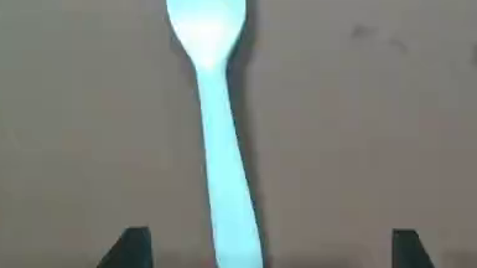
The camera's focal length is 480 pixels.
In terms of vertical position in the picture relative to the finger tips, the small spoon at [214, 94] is further up.
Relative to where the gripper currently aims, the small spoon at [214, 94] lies 2.7 cm to the left and 4.0 cm up.
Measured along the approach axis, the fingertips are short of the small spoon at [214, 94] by 4.3 cm.
